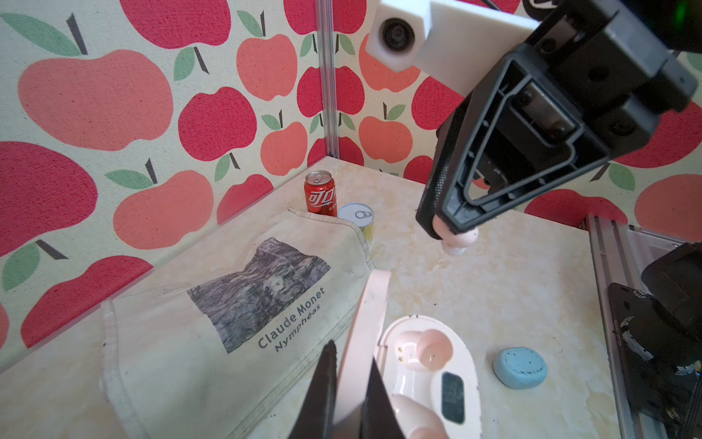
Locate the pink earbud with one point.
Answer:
(458, 243)

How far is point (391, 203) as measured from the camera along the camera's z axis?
630 millimetres

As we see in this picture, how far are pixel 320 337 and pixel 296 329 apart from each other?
54 millimetres

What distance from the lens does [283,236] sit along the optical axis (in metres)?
0.47

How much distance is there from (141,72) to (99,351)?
1.391ft

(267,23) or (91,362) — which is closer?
(91,362)

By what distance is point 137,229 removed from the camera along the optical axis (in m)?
0.48

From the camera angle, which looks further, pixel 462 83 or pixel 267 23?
pixel 267 23

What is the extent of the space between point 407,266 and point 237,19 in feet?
1.98

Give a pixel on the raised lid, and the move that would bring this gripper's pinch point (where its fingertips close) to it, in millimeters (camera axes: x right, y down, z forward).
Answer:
(366, 303), offset (7, -20, -6)

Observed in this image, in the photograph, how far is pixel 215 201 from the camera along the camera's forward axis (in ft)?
1.96

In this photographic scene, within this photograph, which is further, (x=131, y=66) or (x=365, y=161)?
(x=365, y=161)

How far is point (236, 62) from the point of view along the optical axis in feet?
1.82

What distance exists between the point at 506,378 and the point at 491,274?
0.587ft

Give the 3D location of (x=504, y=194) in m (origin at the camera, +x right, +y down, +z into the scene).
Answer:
(0.072, -0.009, 0.111)

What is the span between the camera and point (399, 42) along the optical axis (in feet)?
0.43

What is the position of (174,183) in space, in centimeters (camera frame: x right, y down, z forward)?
(-35.8, -6.2, 51.3)

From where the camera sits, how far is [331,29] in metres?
0.70

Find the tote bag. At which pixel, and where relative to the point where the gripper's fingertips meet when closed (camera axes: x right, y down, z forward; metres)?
[228,303], offset (-0.153, 0.057, 0.225)

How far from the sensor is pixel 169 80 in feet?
1.51
